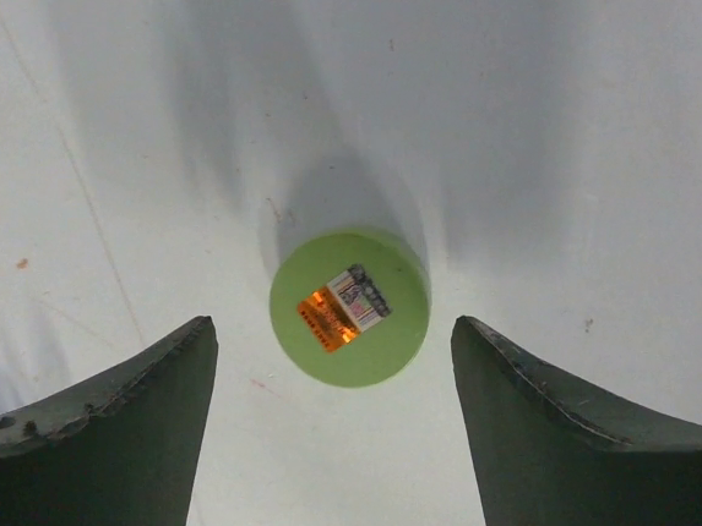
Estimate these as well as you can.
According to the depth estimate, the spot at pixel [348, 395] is 0.182m from the camera.
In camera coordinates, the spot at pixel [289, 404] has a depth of 0.187m.
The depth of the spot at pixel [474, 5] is 0.154m.
